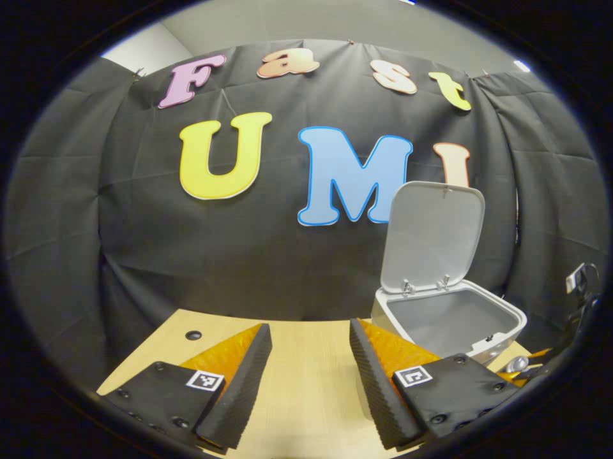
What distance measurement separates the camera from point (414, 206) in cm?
29.5

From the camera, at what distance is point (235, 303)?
0.656 metres

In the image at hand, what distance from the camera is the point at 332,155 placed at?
61.5 centimetres

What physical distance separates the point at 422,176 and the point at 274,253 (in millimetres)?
614

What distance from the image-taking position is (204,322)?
60.5 centimetres

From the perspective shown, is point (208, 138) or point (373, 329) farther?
point (208, 138)

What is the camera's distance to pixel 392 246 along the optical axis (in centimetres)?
31.3

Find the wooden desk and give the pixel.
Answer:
[306,401]

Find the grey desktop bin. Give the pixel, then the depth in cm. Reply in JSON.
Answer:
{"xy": [450, 321], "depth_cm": 30.5}

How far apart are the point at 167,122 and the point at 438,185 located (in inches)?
37.54

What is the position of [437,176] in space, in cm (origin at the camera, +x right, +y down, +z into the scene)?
(50.0, -23.5, 64.6)

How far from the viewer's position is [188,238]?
62.6 cm

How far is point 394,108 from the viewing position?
0.616 meters

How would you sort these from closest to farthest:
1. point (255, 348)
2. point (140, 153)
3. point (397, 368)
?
point (397, 368) → point (255, 348) → point (140, 153)

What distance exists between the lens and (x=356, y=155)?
2.042 feet

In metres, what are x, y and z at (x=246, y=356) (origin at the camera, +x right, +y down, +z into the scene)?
(-0.033, 0.079, 0.088)

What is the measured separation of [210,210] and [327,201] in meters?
0.384

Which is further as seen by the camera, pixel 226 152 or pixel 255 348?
pixel 226 152

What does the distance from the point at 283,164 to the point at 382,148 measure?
34.7 centimetres
